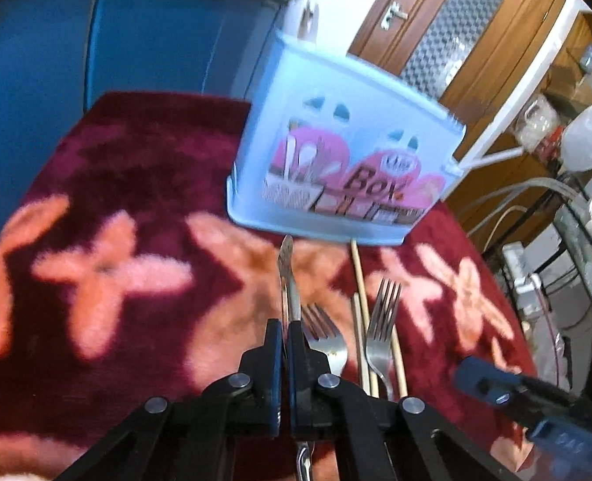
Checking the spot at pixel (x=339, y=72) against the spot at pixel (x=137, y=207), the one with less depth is the spot at pixel (x=339, y=72).
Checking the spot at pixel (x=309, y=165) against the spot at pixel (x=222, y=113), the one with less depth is the spot at pixel (x=309, y=165).
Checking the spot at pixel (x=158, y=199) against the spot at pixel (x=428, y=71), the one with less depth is the spot at pixel (x=158, y=199).
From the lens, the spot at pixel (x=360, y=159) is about 0.176 m away.
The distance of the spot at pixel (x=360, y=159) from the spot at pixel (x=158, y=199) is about 0.154 m.
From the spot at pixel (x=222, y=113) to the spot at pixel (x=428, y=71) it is 1.368 m.
